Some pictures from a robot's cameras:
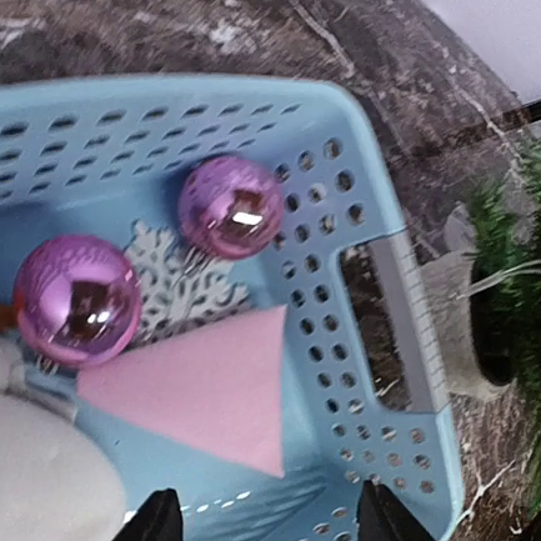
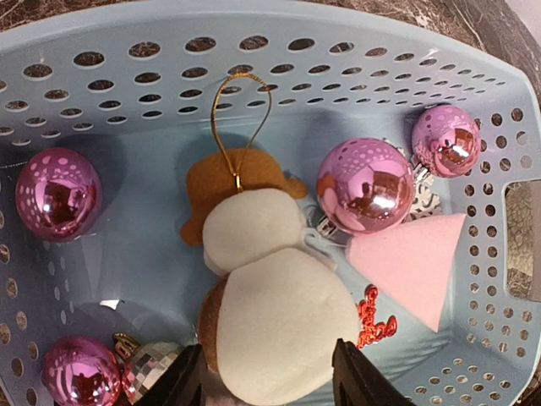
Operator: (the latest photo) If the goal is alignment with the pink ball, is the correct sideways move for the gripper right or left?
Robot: Right.
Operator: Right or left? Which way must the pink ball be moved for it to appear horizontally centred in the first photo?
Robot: Right.
